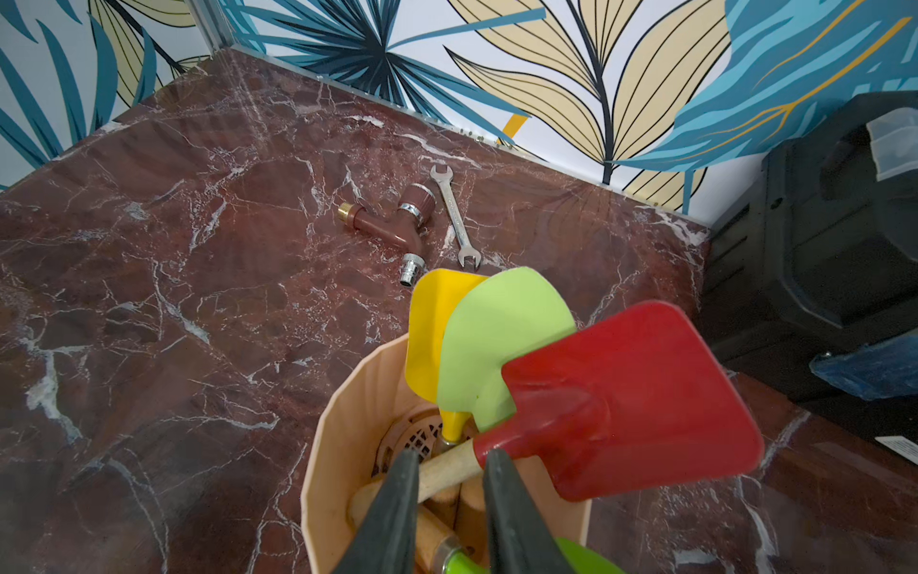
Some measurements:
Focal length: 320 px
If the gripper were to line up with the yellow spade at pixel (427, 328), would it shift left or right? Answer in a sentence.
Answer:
The side of the gripper that the yellow spade at pixel (427, 328) is on is the left.
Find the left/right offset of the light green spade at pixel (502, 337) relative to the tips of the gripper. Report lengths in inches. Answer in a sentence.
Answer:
Laterally, the light green spade at pixel (502, 337) lies away from the gripper tips by 1.0 in right.
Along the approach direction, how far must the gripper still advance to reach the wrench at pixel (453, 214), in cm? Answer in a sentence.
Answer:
Looking down the gripper's axis, the fingertips are behind the wrench at pixel (453, 214) by 31.4 cm.
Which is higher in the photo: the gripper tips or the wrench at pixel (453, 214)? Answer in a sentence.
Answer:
The wrench at pixel (453, 214) is higher in the photo.
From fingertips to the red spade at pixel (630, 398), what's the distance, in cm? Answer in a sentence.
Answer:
Distance from the claw tips to the red spade at pixel (630, 398) is estimated at 8.7 cm.
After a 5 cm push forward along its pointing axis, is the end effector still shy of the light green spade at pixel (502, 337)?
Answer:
Yes
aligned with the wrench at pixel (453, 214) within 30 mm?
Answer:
Yes
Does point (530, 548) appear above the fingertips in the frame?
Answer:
No.
